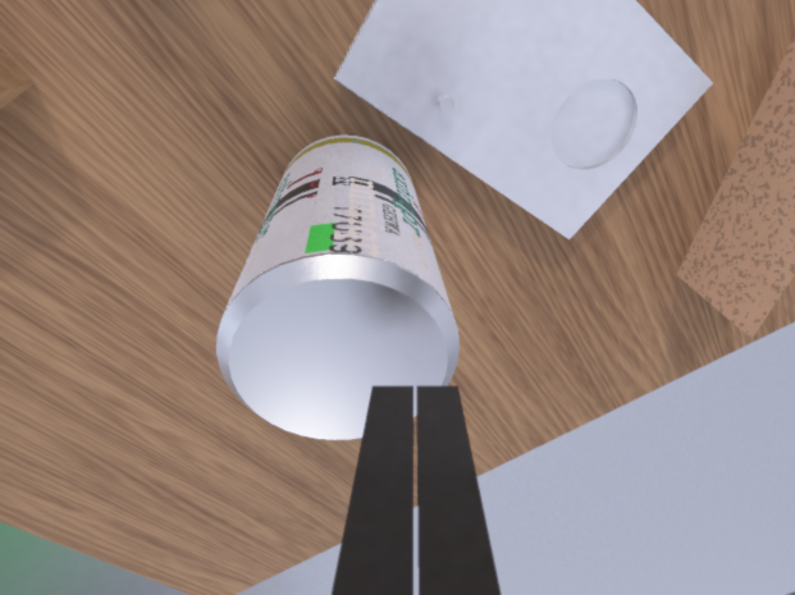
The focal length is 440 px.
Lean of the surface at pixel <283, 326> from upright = 90 degrees
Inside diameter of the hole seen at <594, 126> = 0.04 m
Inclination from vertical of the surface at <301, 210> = 0 degrees
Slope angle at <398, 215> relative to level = 90 degrees
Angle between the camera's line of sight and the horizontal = 56 degrees
